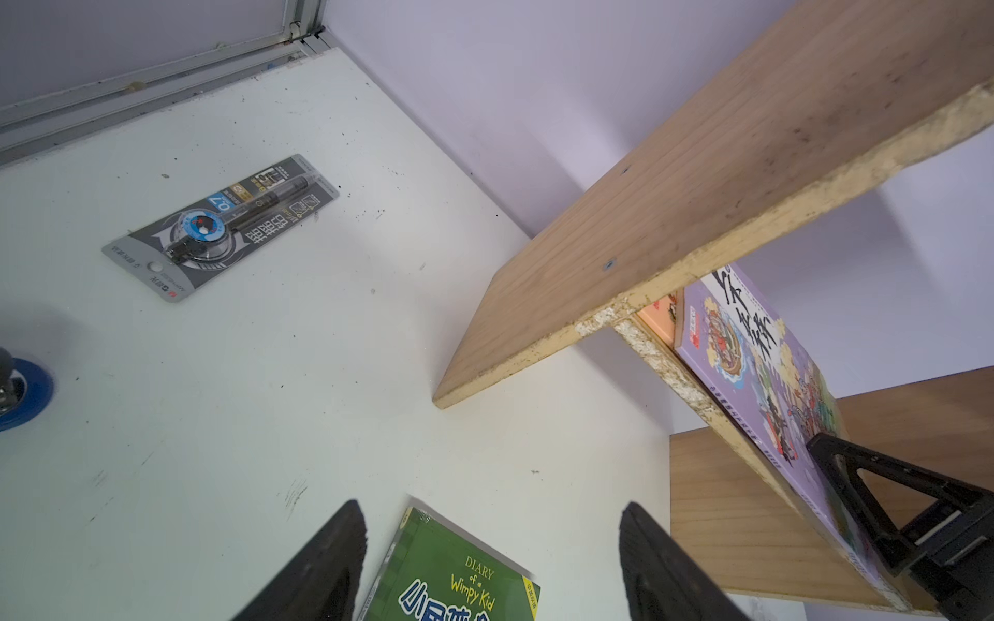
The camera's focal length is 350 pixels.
How far away from the fingertips is the green cartoon book seen at (440, 580) in centimetres? A rough figure will do.
24
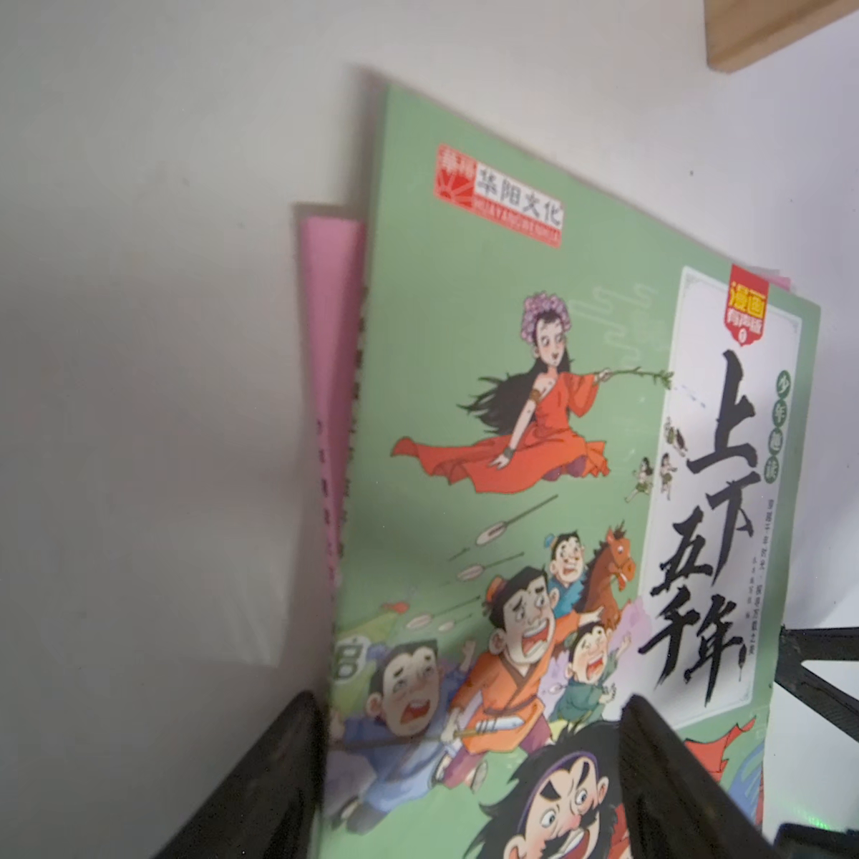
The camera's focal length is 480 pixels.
How far away from the fingertips is the green cartoon book seen at (583, 389) in centimetres? A rough figure will do.
7
